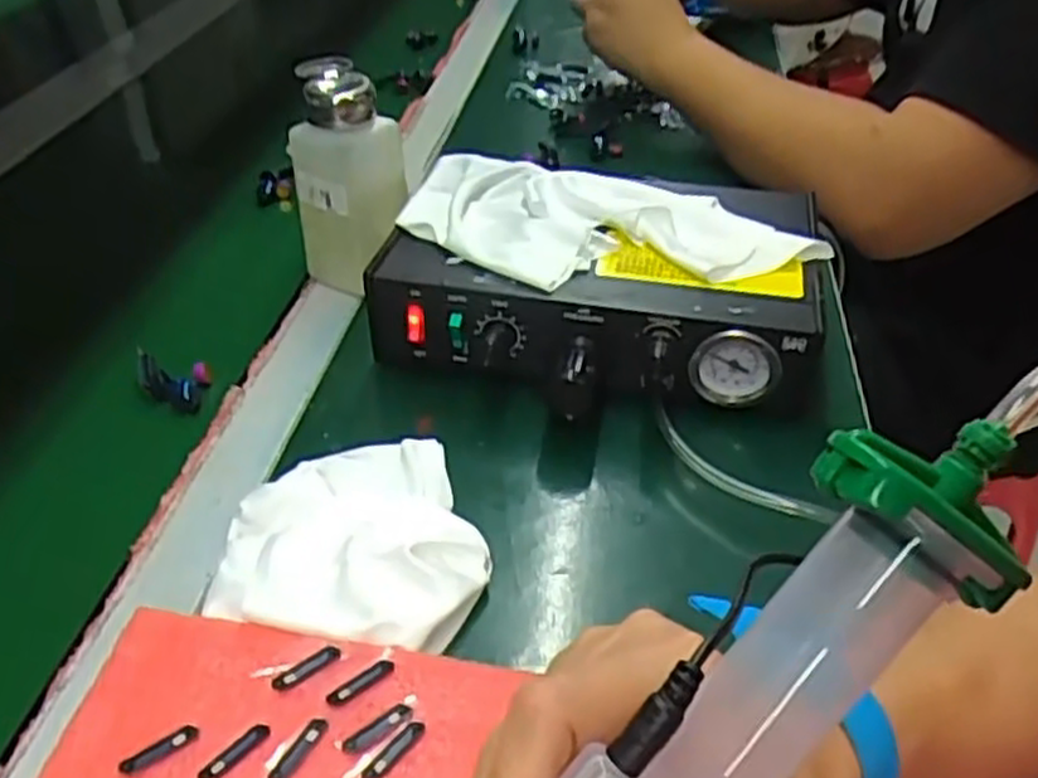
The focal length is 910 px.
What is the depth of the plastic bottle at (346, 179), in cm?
56.5
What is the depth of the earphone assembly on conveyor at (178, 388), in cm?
49.4
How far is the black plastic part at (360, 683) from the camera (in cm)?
33.9
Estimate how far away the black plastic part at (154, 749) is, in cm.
31.8
